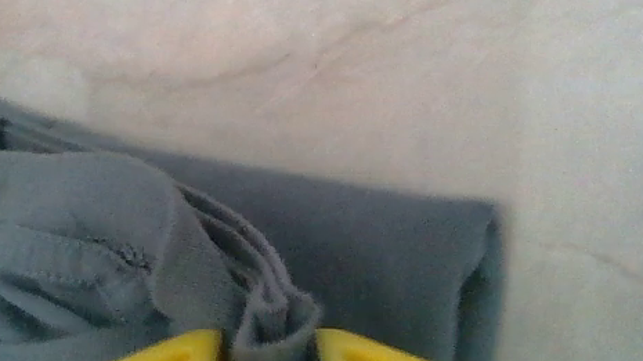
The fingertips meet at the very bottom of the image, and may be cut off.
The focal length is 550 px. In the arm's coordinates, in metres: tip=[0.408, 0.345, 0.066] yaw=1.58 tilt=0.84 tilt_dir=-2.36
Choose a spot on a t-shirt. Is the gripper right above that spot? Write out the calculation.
T-shirt: at (375, 235)
Going straight down, the gripper lands at: (378, 319)
Offset right in the image ≈ -0.002 m
Offset up in the image ≈ 0.019 m
Image right, in the arm's axes = (cos(yaw), sin(yaw)) = (cos(1.58), sin(1.58)) = (-0.009, 1.000)
Image up, in the arm's axes = (-sin(yaw), cos(yaw)) = (-1.000, -0.009)
Move = offset right × image right + offset up × image up = -0.002 × (-0.009, 1.000) + 0.019 × (-1.000, -0.009) = (-0.019, -0.002) m
Goal = tip + move = (0.408, 0.345) + (-0.019, -0.002) = (0.389, 0.343) m
Length of the move = √((-0.019)² + (-0.002)²) = 0.019 m
Lined up (within 0.02 m)? 0.019 < 0.02, so yes
